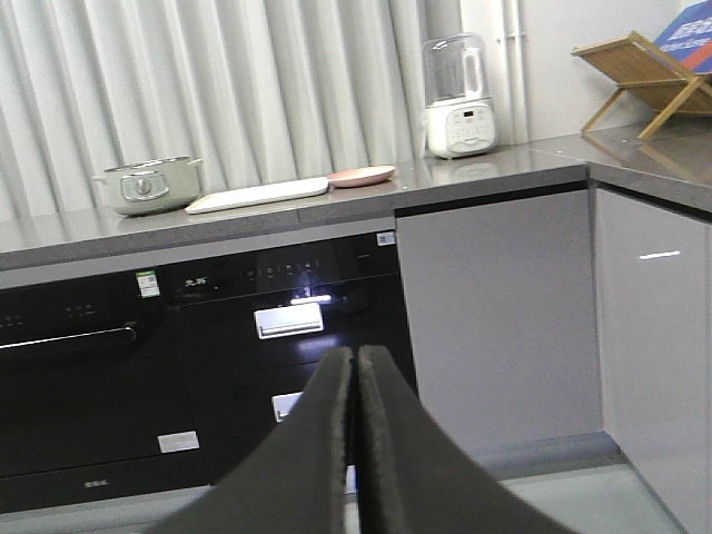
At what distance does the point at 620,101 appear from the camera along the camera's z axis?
6.094 feet

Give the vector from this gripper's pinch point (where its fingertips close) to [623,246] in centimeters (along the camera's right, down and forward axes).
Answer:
(57.7, -3.8, 107.4)

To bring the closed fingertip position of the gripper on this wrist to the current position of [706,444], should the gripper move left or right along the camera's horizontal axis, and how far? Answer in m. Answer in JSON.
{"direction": "right", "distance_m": 0.625}

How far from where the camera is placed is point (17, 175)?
195.4 cm

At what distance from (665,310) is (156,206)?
125.4 cm

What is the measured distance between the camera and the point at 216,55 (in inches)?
71.24

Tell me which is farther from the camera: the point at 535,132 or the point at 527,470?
the point at 535,132

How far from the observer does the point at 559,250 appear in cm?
134.8

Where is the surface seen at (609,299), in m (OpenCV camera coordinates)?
(0.600, 0.118, 1.312)

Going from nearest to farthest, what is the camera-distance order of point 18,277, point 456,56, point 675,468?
point 675,468
point 18,277
point 456,56

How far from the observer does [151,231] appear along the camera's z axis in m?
1.310

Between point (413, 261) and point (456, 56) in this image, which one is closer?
point (413, 261)

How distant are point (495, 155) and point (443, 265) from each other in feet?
1.673

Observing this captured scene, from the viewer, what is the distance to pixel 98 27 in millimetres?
1792

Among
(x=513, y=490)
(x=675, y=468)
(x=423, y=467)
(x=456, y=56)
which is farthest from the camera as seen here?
(x=456, y=56)

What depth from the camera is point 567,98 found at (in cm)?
187.1

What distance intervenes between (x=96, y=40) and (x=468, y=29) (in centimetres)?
121.4

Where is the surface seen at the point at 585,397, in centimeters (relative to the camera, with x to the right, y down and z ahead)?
(60.6, 38.9, 146.2)

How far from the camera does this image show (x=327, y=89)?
1869 mm

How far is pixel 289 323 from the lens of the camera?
139.3 centimetres

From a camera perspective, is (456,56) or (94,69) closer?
(456,56)

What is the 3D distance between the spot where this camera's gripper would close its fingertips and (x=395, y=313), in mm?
1281

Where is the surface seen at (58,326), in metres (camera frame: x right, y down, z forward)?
(-0.736, 0.190, 1.378)

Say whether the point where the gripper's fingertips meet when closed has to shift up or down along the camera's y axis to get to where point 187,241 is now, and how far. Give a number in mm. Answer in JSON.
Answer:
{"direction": "up", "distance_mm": 50}

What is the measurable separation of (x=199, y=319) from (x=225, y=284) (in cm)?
11.6

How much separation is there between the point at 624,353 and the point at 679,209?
1.406 feet
